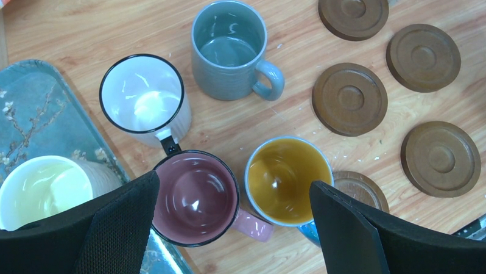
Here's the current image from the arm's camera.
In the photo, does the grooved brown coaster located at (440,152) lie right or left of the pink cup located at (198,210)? right
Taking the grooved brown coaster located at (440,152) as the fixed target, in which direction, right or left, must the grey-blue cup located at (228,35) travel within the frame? right
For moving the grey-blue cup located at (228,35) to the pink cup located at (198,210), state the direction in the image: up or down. down
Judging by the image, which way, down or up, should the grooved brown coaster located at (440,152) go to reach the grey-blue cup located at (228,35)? up
